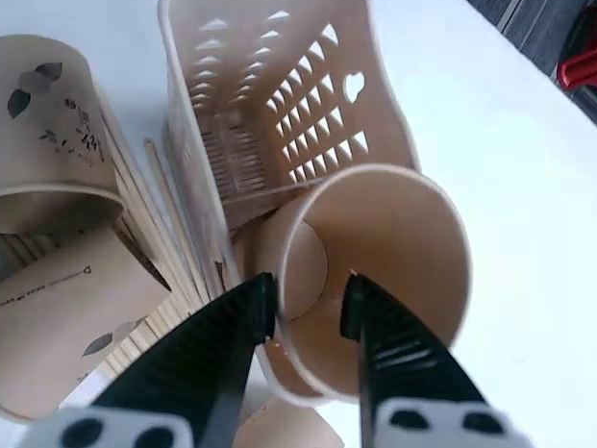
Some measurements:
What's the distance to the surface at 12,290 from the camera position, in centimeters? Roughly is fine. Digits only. 21
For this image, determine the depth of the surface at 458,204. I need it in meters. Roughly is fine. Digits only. 0.35
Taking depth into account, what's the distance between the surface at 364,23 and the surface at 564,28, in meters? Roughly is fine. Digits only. 1.50
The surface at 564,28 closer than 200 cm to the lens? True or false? True.
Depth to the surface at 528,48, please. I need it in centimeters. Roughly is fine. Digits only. 129
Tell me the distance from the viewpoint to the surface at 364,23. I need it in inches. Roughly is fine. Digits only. 7
